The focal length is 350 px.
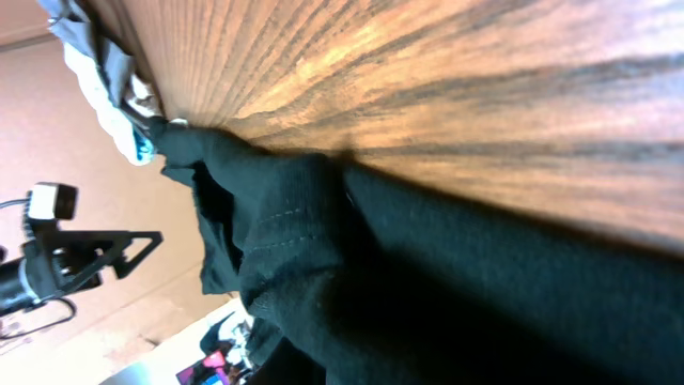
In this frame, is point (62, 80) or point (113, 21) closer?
point (113, 21)

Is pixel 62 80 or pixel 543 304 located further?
pixel 62 80

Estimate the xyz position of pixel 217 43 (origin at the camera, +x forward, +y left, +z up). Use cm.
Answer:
(14.4, 5.1, 6.2)

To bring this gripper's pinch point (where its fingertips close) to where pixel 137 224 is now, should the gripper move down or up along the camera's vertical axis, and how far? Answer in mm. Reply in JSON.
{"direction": "down", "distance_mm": 54}

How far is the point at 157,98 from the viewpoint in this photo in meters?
0.51

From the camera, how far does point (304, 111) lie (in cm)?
9.6

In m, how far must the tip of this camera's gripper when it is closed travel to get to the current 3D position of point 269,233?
0.03

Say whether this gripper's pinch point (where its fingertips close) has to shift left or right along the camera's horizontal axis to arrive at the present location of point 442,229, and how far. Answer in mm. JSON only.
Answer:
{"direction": "right", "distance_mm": 18}

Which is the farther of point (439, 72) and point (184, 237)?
point (184, 237)

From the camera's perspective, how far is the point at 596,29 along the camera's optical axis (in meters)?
0.03

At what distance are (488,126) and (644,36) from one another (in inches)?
0.72

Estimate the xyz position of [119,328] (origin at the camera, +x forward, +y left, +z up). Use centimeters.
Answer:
(92.6, 59.3, -37.2)

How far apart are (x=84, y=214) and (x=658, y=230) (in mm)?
1072

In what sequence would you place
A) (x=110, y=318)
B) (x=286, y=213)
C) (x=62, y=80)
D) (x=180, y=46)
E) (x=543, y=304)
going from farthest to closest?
1. (x=110, y=318)
2. (x=62, y=80)
3. (x=180, y=46)
4. (x=286, y=213)
5. (x=543, y=304)

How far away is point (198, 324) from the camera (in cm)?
102.9

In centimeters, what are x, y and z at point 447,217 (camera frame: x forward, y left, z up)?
(5.9, -1.9, -0.5)

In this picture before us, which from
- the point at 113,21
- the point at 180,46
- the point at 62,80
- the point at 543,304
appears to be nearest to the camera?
the point at 543,304

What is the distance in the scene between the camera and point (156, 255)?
3.141 ft

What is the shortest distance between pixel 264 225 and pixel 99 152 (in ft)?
3.20

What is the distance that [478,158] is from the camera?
50 mm

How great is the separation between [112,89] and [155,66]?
0.10 metres

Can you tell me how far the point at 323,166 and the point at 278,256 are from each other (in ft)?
0.09

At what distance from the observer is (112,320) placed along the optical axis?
915 millimetres

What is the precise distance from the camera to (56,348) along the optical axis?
86.3 centimetres

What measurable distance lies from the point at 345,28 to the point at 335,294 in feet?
0.17

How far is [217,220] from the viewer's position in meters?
0.23

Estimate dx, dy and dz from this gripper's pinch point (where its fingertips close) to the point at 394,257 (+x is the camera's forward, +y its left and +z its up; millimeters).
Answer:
(-21, -12, 21)
